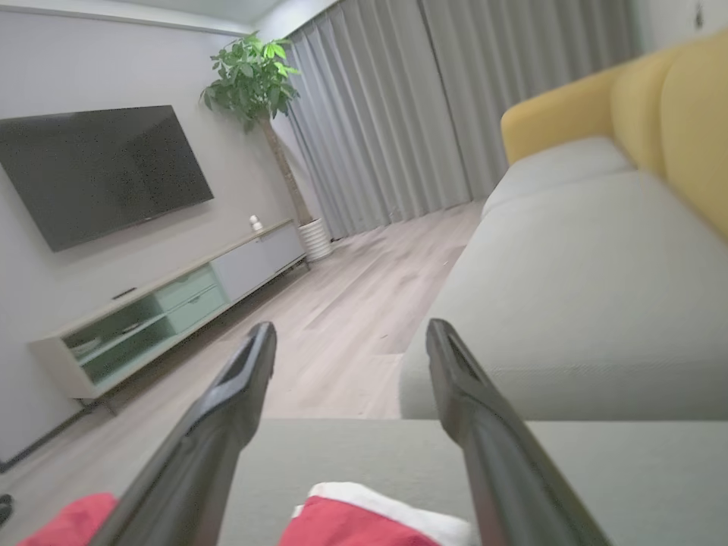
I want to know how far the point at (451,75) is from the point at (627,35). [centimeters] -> 128.3 cm
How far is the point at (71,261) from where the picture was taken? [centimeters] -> 209.4 cm
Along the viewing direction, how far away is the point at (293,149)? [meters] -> 4.026 m
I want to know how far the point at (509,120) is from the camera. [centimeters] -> 260.2 cm
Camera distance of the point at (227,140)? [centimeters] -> 330.7 cm
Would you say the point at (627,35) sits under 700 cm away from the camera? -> yes
